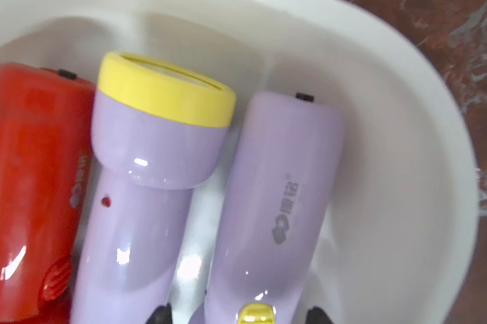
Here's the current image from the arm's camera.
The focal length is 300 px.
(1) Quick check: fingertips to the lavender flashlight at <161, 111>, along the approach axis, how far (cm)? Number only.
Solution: 1.8
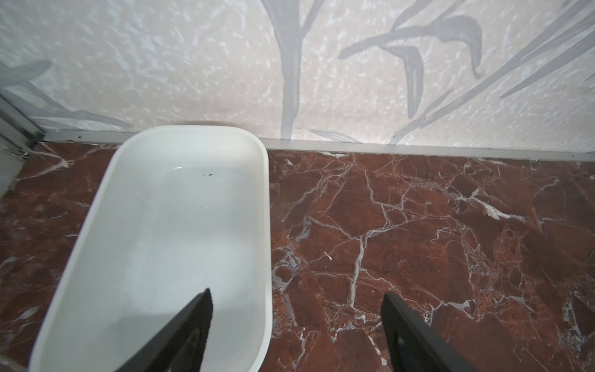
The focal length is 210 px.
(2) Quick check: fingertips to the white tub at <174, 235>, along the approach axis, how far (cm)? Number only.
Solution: 13.8
